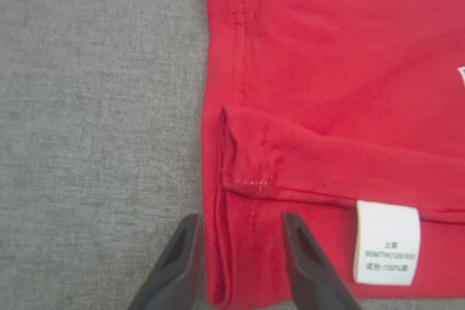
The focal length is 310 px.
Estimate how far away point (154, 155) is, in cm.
12.6
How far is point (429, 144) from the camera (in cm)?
15.3
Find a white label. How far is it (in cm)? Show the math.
Pixel: (388, 226)
Edges: (385, 284), (389, 204)
Size in the image = √((389 - 385)² + (284 - 204)²) = 80 px
True size ≈ 3.3 cm
Depth = focal length · true size / size in the image = 310 · 3.3 / 80 = 12.8 cm
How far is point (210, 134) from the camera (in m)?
0.125
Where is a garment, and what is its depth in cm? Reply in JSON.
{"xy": [413, 73], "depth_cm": 16.6}
